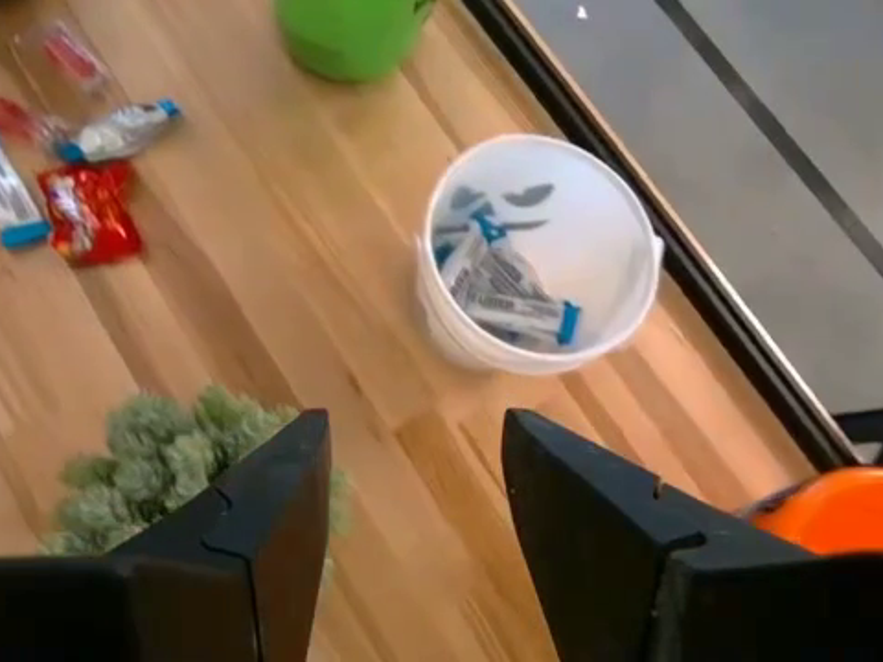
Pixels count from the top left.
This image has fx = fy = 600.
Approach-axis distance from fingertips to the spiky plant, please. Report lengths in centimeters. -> 14.2 centimeters.
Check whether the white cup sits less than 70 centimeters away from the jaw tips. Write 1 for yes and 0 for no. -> 1
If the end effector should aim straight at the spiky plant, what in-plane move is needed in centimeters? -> 10.5 centimeters to the left and 9.3 centimeters down.
